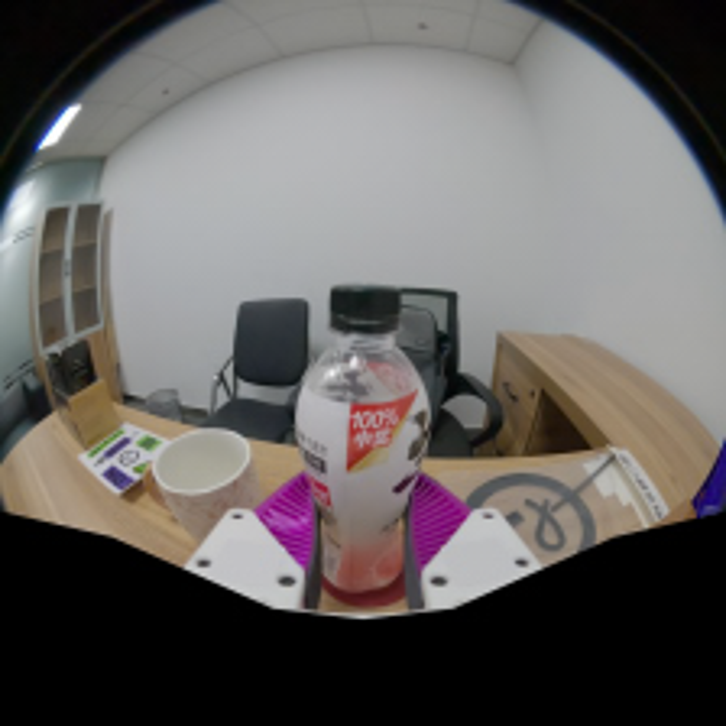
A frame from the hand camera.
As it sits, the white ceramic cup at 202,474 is 8.9 cm tall.
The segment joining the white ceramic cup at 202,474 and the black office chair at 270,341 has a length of 104.5 cm.
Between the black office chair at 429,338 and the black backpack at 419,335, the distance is 3.2 cm.
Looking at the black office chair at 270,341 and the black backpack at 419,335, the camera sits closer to the black backpack.
